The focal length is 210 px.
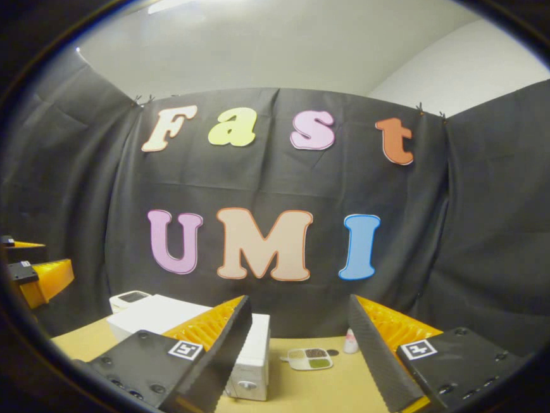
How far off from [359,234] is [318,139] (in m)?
0.504

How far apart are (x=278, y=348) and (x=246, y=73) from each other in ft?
9.107

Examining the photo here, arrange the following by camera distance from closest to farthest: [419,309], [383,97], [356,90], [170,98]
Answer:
[419,309]
[170,98]
[383,97]
[356,90]

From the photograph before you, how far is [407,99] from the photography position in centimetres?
128.9

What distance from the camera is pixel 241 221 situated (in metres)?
0.809

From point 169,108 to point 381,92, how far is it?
218.6 centimetres

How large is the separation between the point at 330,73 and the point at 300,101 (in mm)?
1599

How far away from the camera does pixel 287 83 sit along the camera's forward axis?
210.7 cm

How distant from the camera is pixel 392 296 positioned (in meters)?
0.745

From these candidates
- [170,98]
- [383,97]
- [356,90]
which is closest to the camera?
[170,98]

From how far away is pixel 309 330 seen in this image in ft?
2.432

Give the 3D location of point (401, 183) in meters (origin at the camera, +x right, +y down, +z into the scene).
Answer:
(0.576, -0.126, 0.795)

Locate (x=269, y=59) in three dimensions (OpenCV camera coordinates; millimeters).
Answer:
(-142, -1847, 1689)

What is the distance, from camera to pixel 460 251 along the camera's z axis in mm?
583

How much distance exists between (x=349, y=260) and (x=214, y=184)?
26.70 inches

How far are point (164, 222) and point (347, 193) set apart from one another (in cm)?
80.5

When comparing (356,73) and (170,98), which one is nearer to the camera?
(170,98)

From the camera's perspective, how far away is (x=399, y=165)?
800mm

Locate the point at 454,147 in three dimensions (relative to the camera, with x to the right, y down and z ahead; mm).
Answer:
(897, -362, 688)

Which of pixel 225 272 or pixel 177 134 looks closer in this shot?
pixel 225 272

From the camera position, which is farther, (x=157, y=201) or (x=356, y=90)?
(x=356, y=90)

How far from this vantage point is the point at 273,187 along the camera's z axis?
0.830m

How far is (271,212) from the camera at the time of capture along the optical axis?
0.813 m
